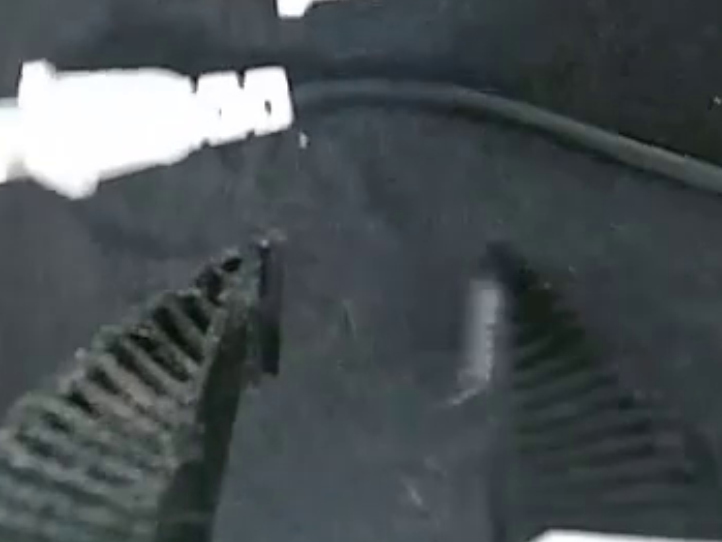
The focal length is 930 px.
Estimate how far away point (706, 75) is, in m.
0.142
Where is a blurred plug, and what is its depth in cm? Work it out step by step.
Pixel: (116, 123)
Edges: (109, 177), (112, 68)
Size in the image = sqrt((112 - 109)^2 + (177 - 68)^2) = 109 px
True size: about 1.8 cm
Depth = focal length * true size / size in the image = 930 * 1.8 / 109 = 15.4 cm
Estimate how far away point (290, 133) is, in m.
0.149
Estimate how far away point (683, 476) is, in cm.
9.0
